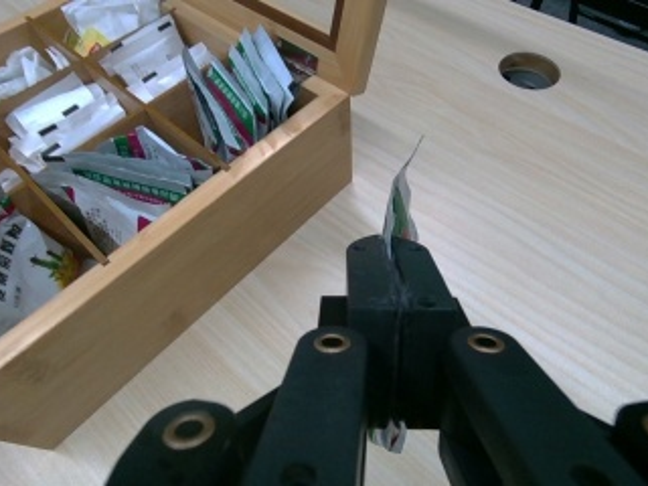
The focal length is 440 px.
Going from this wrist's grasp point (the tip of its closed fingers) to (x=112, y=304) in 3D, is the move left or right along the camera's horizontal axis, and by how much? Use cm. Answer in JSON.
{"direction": "left", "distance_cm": 10.7}

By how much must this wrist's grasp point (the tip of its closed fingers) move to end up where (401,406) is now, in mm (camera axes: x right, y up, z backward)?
(0, -24, 29)

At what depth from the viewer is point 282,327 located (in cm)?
25.2

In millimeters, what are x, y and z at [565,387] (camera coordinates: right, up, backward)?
(127, -76, -223)

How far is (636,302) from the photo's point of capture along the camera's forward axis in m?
0.245

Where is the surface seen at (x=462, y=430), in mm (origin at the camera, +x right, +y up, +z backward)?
(23, -31, -71)

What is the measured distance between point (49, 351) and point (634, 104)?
1.359ft

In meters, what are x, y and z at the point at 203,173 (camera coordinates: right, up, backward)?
(-0.058, 0.034, -0.216)

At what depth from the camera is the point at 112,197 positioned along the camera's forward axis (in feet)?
0.715

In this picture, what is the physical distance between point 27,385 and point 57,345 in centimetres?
2.1

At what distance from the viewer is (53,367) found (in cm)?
19.3

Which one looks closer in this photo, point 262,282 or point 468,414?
point 468,414

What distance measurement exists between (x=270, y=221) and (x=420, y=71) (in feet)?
0.669

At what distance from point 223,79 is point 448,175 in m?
0.159

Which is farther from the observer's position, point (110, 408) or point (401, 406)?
point (110, 408)

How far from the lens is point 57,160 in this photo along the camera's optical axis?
8.52 inches

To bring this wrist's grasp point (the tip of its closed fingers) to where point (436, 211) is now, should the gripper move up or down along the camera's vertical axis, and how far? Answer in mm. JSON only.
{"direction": "up", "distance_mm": 27}

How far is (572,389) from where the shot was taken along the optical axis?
22.2cm

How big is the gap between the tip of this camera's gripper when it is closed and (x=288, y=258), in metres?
0.168

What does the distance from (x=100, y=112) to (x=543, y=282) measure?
0.284m

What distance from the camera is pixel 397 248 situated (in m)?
0.118

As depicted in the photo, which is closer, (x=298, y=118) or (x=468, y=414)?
(x=468, y=414)

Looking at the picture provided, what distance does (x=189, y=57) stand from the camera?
24.7 centimetres

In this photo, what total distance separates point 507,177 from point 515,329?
0.112m

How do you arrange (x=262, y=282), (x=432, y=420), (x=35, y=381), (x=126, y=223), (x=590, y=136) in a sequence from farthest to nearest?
(x=590, y=136) → (x=262, y=282) → (x=126, y=223) → (x=35, y=381) → (x=432, y=420)

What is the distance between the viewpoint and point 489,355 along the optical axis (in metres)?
0.067

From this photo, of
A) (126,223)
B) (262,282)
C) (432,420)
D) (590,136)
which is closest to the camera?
(432,420)
